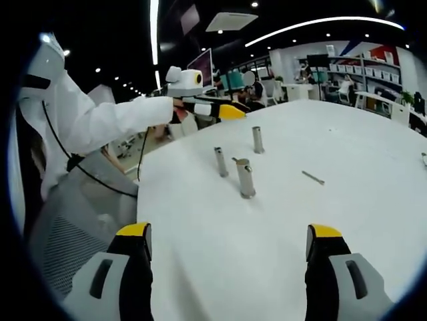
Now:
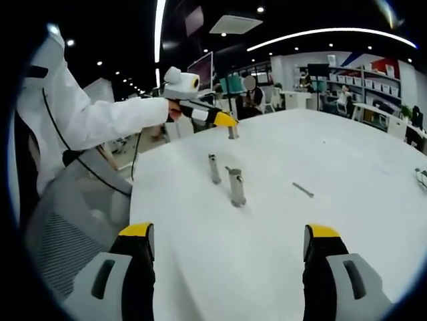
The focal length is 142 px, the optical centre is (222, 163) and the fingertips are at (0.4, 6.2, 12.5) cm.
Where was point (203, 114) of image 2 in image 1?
[207, 108]
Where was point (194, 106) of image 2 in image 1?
[198, 101]
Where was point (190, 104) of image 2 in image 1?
[194, 100]
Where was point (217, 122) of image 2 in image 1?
[222, 116]
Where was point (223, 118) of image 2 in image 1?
[228, 111]
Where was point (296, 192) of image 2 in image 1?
[305, 181]
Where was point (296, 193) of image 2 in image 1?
[306, 181]
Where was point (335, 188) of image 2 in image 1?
[344, 175]
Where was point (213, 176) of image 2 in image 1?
[220, 170]
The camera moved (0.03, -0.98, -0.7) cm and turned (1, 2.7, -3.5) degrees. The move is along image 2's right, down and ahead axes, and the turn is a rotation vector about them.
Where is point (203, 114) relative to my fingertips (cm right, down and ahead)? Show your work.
Match in image 1: (207, 108)
Lens distortion: small
Without the rotation = (207, 108) rotated by (-1, -2.7, 3.5) degrees = (204, 110)
Shift in y = 110 - 114 = -4 px, too small to triangulate
Depth by eye: about 28.1 cm
Right of the camera: about -4.0 cm
Down from the camera: about -10.3 cm
From the fingertips = (right, down, depth) - fingertips = (-4.0, -10.3, 28.1) - (0.4, 6.2, 12.5) = (-4.4, -16.5, 15.6) cm
Would closing now pinch that exact spot? no
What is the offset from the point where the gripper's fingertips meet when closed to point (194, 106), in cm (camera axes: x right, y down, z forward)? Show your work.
Match in image 1: (198, 101)
Lens distortion: small
Without the rotation = (198, 101) rotated by (-1, -2.7, 3.5) degrees = (195, 102)
Shift in y = 102 - 106 = -4 px, too small to triangulate
Depth by eye: about 27.9 cm
Right of the camera: about -6.0 cm
Down from the camera: about -12.1 cm
From the fingertips = (right, down, depth) - fingertips = (-6.0, -12.1, 27.9) - (0.4, 6.2, 12.5) = (-6.4, -18.3, 15.4) cm
Would closing now pinch that exact spot? no
